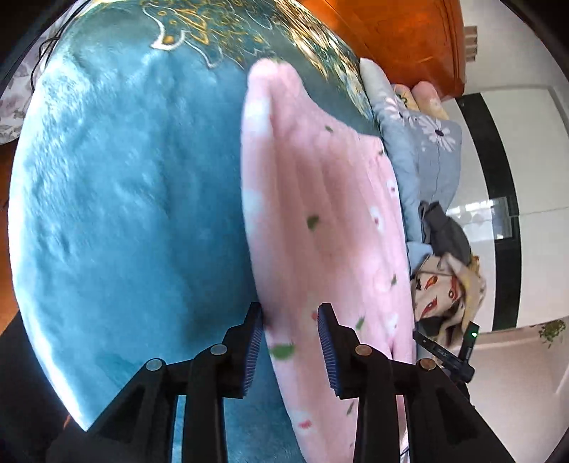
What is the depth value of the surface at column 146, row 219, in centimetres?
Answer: 8.8 cm.
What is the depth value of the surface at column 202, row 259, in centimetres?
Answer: 11.0 cm.
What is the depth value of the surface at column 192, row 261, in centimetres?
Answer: 10.6 cm.
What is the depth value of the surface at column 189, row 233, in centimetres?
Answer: 10.6 cm.
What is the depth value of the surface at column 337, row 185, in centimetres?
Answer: 19.9 cm.
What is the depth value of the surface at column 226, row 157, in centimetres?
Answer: 12.7 cm.
